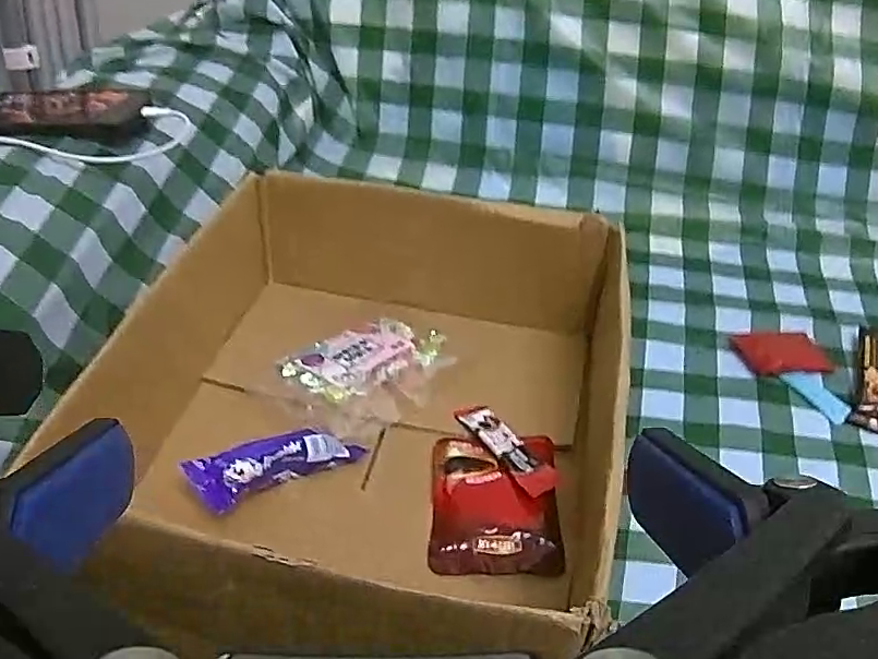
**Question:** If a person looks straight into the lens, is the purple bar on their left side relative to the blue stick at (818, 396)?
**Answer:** No

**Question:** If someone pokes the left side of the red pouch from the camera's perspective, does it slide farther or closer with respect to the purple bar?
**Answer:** Farther

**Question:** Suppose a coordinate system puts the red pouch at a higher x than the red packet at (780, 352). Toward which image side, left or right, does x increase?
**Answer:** Left

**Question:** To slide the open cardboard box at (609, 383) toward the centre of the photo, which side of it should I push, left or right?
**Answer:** Right

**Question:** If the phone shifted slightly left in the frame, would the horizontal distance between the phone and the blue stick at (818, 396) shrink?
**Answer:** No

